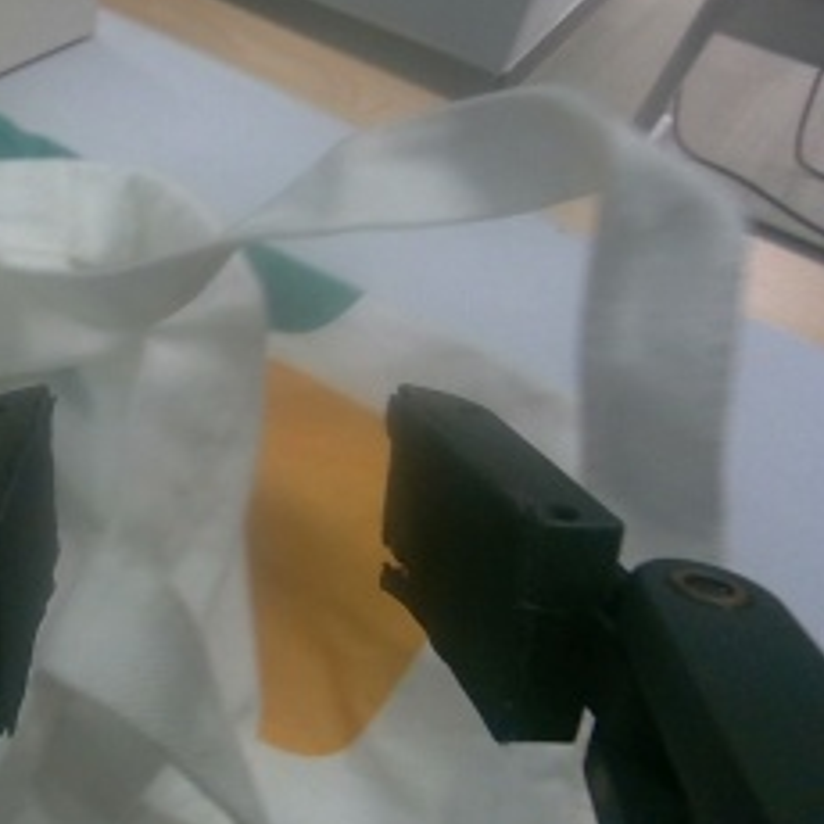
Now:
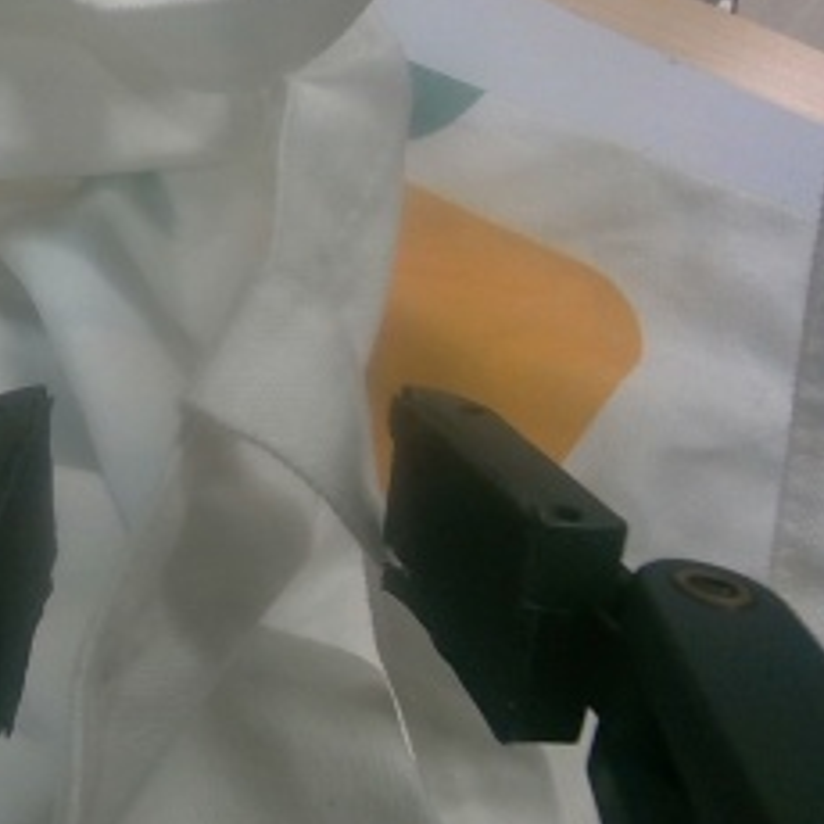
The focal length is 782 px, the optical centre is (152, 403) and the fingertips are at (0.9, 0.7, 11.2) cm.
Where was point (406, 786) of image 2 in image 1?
out of view
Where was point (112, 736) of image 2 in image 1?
out of view
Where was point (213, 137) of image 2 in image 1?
[117, 340]
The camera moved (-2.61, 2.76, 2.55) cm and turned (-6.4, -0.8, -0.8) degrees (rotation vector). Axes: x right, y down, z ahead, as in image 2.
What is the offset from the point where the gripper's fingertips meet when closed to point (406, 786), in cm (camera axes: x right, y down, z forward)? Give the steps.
In image 1: out of view, so can't triangulate
Depth: about 13.2 cm
Right of the camera = (x - centre x) * depth / focal length = (406 - 152) * 13.2 / 782 = 4.3 cm
Down from the camera = (y - centre y) * depth / focal length = (786 - 403) * 13.2 / 782 = 6.5 cm
From the fingertips = (right, down, depth) - fingertips = (4.3, 6.5, 13.2) - (0.9, 0.7, 11.2) = (3.4, 5.8, 2.0) cm
Would the fingertips close on that exact spot? no
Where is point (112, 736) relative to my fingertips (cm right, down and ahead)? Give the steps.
In image 1: out of view, so can't triangulate
Depth: about 12.8 cm
Right of the camera = (x - centre x) * depth / focal length = (112 - 152) * 12.8 / 782 = -0.7 cm
Down from the camera = (y - centre y) * depth / focal length = (736 - 403) * 12.8 / 782 = 5.5 cm
From the fingertips = (right, down, depth) - fingertips = (-0.7, 5.5, 12.8) - (0.9, 0.7, 11.2) = (-1.6, 4.8, 1.6) cm
Would the fingertips close on that exact spot? no
